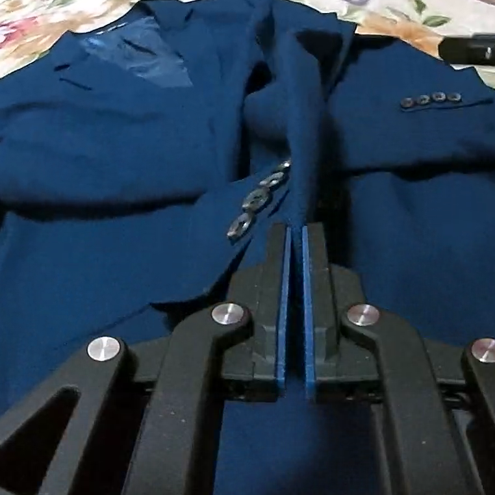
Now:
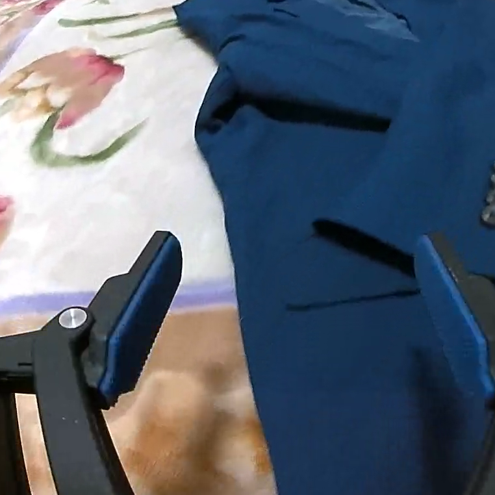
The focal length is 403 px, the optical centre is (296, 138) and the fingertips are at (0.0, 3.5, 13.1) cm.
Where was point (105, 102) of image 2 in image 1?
out of view
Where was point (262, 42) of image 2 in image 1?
[16, 140]
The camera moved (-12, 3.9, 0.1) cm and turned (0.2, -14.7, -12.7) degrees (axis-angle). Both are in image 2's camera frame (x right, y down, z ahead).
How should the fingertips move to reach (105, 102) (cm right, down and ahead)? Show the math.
Match in image 1: out of view, so can't triangulate
Depth by eye ≈ 30.8 cm
Right of the camera ≈ -15.9 cm
Down from the camera ≈ -3.0 cm
Offset = (right, down, depth) - fingertips = (-15.9, -3.0, 30.8) - (0.0, 3.5, 13.1) = (-15.9, -6.5, 17.7) cm
Between the fingers? no
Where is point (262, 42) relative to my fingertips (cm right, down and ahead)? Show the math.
Match in image 1: (16, 140)
Lens distortion: too large to triangulate
Depth by eye ≈ 33.0 cm
Right of the camera ≈ -2.8 cm
Down from the camera ≈ -8.1 cm
Offset = (right, down, depth) - fingertips = (-2.8, -8.1, 33.0) - (0.0, 3.5, 13.1) = (-2.8, -11.6, 19.9) cm
Between the fingers? no
